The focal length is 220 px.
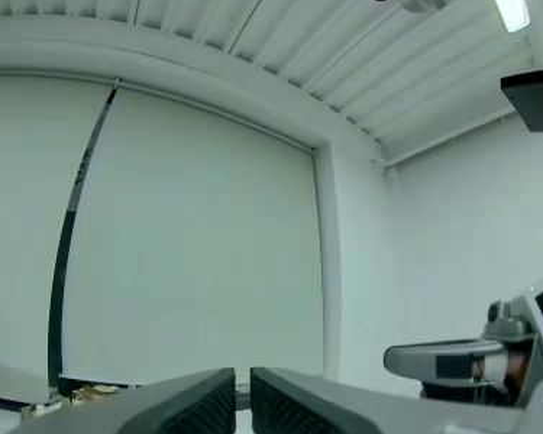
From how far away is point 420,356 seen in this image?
0.136 m

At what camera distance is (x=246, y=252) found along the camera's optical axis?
51.98 inches

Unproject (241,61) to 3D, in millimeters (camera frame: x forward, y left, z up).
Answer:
(1492, 186, 1167)

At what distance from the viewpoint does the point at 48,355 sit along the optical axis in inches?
22.71

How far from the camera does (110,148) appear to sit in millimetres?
1087

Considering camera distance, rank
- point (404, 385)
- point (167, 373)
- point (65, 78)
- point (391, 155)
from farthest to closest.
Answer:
point (391, 155) > point (404, 385) > point (65, 78) > point (167, 373)

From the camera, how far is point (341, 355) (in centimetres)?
125.6

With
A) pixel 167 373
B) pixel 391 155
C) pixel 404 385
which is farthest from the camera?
pixel 391 155

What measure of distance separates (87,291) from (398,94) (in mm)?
2594

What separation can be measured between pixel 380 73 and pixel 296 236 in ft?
4.710

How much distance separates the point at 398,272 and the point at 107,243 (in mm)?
2302

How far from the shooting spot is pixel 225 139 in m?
1.519

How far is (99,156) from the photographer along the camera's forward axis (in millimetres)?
1036

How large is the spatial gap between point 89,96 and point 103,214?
85.1 cm

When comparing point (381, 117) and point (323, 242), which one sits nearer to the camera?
point (323, 242)

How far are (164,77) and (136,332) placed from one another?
159.7 centimetres

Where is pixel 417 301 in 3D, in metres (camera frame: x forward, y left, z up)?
(1.735, -1.342, -0.702)

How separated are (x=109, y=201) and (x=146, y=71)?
916 mm

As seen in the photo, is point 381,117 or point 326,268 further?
point 381,117

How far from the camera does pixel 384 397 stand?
2.48 inches

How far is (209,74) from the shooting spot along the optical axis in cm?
135.2

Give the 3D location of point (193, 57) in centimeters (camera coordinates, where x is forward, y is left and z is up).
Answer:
(130.5, 48.3, 111.6)
